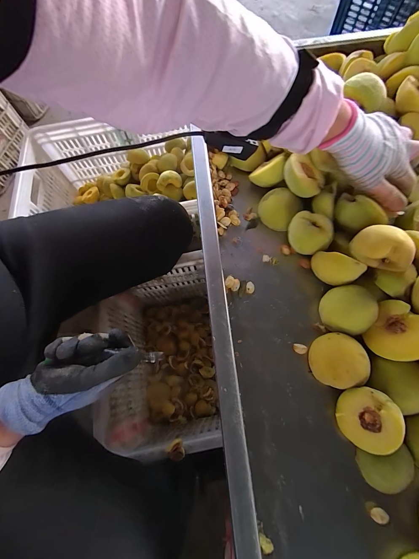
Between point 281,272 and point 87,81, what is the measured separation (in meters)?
0.295

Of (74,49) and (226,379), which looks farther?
(226,379)

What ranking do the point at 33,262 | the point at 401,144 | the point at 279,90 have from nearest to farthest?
the point at 279,90 → the point at 401,144 → the point at 33,262

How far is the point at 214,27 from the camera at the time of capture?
18.1 centimetres

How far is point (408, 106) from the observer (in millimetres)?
384

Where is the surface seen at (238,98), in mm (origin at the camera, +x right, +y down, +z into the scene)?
(26, -166, 222)

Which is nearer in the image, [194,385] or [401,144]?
[401,144]

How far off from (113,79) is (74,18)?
1.47 inches

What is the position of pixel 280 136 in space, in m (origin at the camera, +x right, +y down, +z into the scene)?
(0.080, -0.163, 0.276)

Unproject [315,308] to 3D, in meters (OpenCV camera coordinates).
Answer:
(0.145, 0.040, 0.333)

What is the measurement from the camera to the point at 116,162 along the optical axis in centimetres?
80.9

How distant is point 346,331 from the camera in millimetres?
298

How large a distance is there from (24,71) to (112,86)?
53 mm

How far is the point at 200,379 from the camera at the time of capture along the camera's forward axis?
2.093 feet

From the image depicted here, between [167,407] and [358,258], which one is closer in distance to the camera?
[358,258]

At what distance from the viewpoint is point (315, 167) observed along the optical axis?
0.335 meters

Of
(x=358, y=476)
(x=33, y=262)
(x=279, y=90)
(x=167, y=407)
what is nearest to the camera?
(x=279, y=90)

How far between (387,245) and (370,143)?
0.390 feet

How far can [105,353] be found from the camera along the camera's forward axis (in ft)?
0.969

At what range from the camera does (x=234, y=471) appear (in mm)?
229

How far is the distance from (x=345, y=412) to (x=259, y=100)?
0.337 m

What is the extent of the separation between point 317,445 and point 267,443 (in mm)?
59

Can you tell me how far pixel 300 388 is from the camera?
30.0 cm
